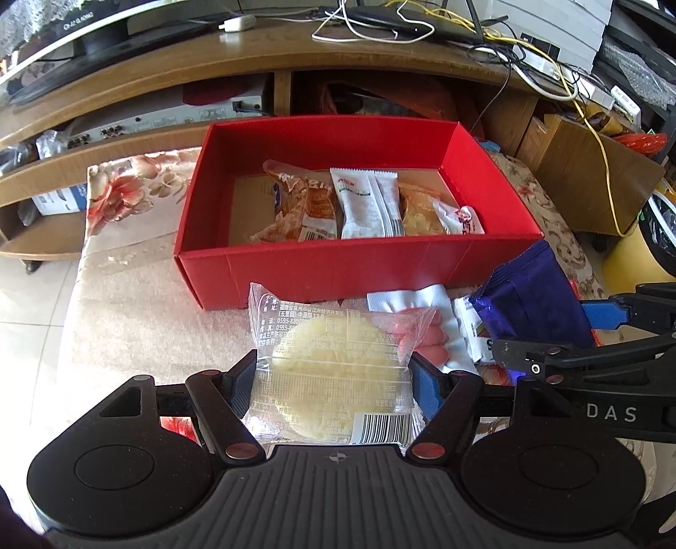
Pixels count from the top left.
measured distance the counter at (126,321) to the small white-and-red packet at (458,218):
0.318 meters
spatial distance the orange packet at (304,207) to the red box at (359,264):
0.079 meters
the point at (238,117) distance to camera:
0.345 meters
